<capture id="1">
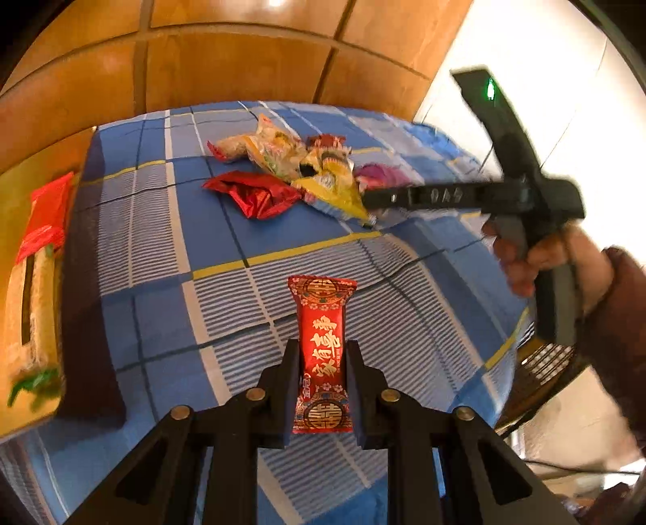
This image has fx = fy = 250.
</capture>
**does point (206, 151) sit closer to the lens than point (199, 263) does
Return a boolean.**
false

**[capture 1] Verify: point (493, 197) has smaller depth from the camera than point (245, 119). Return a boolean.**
true

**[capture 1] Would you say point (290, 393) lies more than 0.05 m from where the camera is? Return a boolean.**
true

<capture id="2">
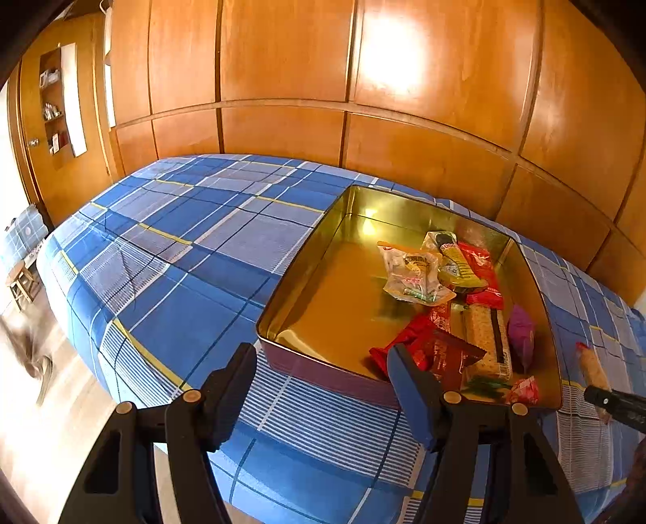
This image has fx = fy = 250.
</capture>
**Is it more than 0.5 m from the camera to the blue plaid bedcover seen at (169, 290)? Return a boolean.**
false

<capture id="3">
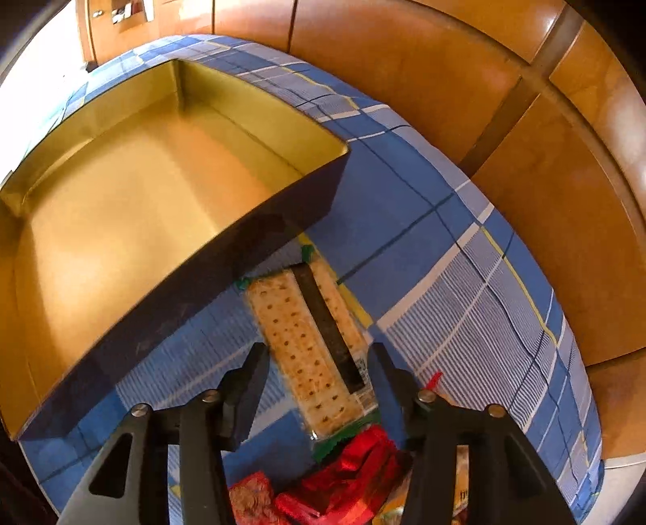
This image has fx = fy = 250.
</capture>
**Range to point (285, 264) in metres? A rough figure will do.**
0.15 m or so.

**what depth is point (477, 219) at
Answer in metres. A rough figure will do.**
0.21 m.

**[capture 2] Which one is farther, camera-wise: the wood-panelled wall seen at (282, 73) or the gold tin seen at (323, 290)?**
That would be the wood-panelled wall.

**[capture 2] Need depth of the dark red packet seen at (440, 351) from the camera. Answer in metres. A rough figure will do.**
About 0.18 m.

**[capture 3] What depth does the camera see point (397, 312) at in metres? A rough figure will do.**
The camera is 0.16 m from point (397, 312).

